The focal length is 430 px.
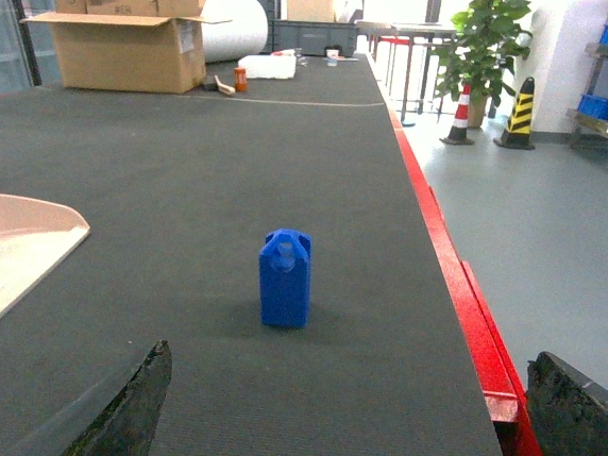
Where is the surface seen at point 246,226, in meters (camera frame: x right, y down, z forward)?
(-0.086, -0.001, 0.639)

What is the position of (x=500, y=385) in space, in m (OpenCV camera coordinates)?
(0.179, 0.144, 0.381)

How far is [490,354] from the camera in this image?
1.362 feet

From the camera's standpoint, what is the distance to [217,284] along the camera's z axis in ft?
1.633

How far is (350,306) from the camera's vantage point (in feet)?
1.523

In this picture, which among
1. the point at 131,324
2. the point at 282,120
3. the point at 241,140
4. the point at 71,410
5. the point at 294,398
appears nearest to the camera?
the point at 71,410

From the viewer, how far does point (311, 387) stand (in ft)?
1.187

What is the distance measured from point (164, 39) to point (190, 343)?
4.521 ft

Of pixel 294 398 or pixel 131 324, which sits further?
pixel 131 324

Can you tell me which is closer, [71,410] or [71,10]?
[71,410]

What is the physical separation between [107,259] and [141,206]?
173mm

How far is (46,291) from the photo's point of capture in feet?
1.569

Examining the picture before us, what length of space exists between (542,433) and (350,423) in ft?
0.857

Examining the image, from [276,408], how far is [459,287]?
286 mm

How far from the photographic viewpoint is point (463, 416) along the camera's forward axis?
339 millimetres

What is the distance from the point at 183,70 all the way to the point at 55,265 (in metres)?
1.212

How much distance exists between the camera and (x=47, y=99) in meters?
1.426

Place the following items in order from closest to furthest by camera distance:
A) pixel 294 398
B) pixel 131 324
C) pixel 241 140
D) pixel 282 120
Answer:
pixel 294 398 → pixel 131 324 → pixel 241 140 → pixel 282 120

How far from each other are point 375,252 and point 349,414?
274 mm

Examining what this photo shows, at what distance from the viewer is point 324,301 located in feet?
1.552

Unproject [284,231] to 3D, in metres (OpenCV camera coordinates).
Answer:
(-0.019, 0.004, 0.408)

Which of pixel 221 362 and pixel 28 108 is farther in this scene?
pixel 28 108

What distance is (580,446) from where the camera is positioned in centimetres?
7.9
